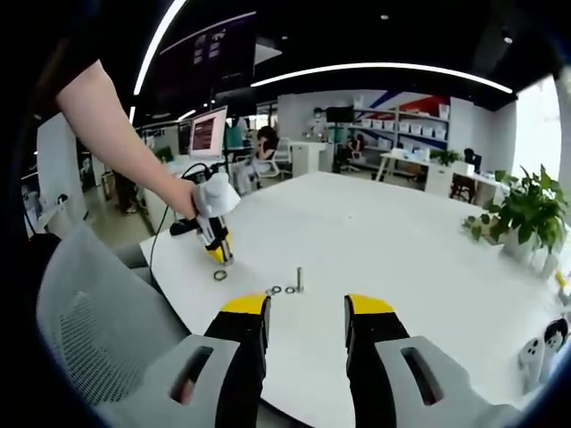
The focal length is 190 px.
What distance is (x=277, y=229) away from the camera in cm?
57.1

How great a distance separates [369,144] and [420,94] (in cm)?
233.1

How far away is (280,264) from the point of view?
42.3 cm

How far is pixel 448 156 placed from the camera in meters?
2.338

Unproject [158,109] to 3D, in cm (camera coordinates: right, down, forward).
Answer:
(-397.8, -292.7, 356.5)

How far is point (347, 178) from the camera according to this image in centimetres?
115.2

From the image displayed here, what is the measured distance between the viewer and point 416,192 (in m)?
0.943

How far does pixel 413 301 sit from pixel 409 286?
44 millimetres

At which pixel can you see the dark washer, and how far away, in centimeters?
(219,275), 38.0 centimeters

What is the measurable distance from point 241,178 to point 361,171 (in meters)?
3.252

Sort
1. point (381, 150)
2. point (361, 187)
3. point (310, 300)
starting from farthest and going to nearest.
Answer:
point (381, 150)
point (361, 187)
point (310, 300)

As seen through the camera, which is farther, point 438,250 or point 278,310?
point 438,250

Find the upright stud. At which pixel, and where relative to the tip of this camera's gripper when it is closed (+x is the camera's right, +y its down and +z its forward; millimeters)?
[300,279], offset (-10, 68, 208)

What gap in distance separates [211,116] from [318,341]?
3.105 ft

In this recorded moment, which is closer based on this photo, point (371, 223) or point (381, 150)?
point (371, 223)

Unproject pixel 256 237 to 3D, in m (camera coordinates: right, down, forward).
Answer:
(-0.123, 0.070, 0.527)

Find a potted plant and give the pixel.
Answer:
(528,214)

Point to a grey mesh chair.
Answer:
(98, 330)

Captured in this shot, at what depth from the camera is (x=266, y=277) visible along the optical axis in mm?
382

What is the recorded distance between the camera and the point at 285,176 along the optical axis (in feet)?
13.367

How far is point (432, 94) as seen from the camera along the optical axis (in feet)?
11.555
